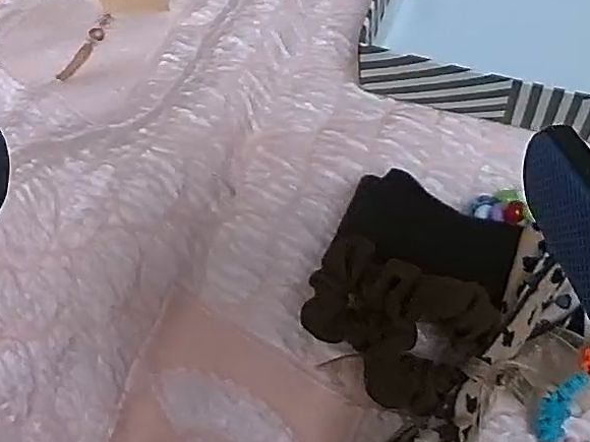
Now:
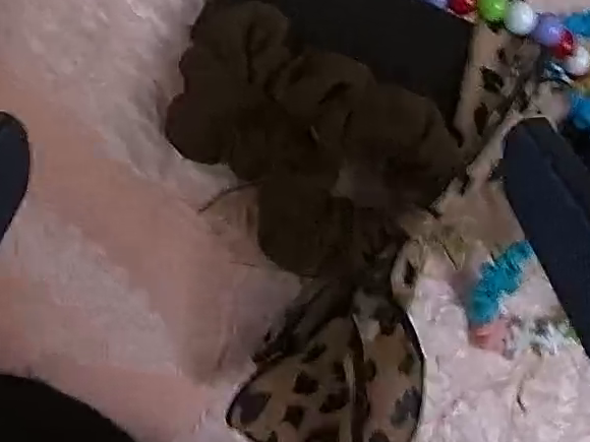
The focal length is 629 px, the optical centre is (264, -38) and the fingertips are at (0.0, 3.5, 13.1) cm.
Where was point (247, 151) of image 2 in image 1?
[357, 333]
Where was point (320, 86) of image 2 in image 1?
[383, 281]
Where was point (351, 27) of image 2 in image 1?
[428, 244]
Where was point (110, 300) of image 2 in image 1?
[267, 439]
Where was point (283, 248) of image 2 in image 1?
[383, 394]
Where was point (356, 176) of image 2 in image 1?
[435, 344]
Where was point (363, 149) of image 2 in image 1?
[438, 326]
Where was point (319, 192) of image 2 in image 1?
[400, 354]
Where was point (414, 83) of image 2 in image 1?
[473, 275]
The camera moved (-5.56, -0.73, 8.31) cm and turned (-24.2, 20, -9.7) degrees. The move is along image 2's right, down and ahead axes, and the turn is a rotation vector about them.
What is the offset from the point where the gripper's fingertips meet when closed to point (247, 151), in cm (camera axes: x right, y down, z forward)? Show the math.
Match in image 1: (357, 333)
Lens distortion: significant, but it mostly cancels in the depth
Without the rotation = (357, 333) rotated by (24.2, -20, 9.7) degrees = (99, 26)
Parallax in x = 99 - 247 = -148 px
Pixels from centre = 99 - 264 = -165 px
Depth = (focal length * move right - pixels from centre * move ahead) / parallax = (629 * (-5.56) - (-165) * 8.31) / (-148) = (-3497.24 - (-1371.15)) / (-148) = -2126.09 / (-148) = 14.4 cm
Right of the camera ≈ -0.4 cm
Down from the camera ≈ 4.5 cm
Offset = (right, down, depth) - fingertips = (-0.4, 4.5, 14.4) - (0.0, 3.5, 13.1) = (-0.4, 1.0, 1.3) cm
Between the fingers? maybe
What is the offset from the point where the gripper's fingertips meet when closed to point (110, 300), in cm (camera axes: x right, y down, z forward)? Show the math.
Match in image 1: (267, 439)
Lens distortion: too large to triangulate
Depth by eye ≈ 14.2 cm
Right of the camera ≈ -4.0 cm
Down from the camera ≈ 8.7 cm
Offset = (right, down, depth) - fingertips = (-4.0, 8.7, 14.2) - (0.0, 3.5, 13.1) = (-4.0, 5.2, 1.1) cm
Between the fingers? no
